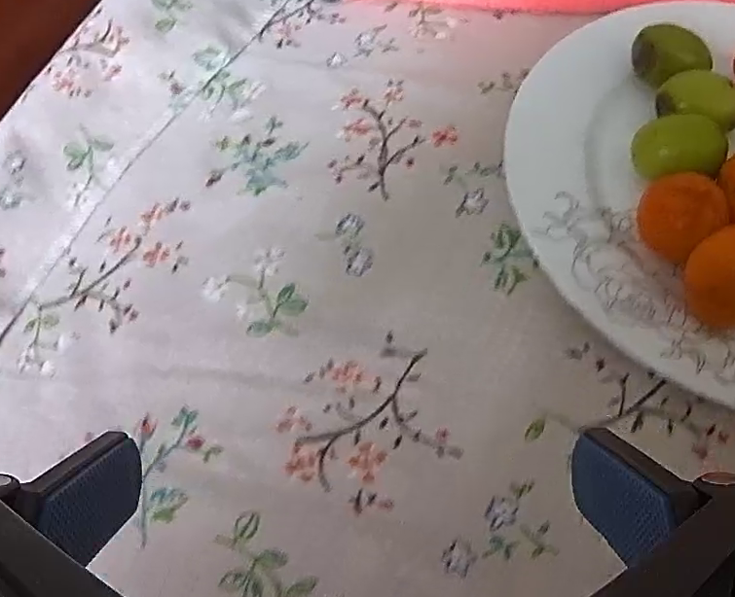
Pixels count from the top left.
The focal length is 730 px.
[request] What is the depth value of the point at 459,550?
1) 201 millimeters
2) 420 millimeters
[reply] 1
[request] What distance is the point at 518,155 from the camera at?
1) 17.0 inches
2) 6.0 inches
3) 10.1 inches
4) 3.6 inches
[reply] 3
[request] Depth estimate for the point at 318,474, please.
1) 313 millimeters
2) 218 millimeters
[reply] 2
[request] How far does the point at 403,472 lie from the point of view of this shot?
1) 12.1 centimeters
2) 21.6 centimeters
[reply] 2
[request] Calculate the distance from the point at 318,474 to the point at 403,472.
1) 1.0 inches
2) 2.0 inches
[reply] 1
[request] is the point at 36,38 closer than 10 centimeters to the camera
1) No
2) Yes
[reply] 1
